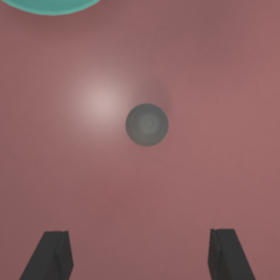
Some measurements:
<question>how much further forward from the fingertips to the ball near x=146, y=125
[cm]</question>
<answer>11.0cm</answer>
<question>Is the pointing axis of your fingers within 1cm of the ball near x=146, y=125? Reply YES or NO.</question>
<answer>NO</answer>
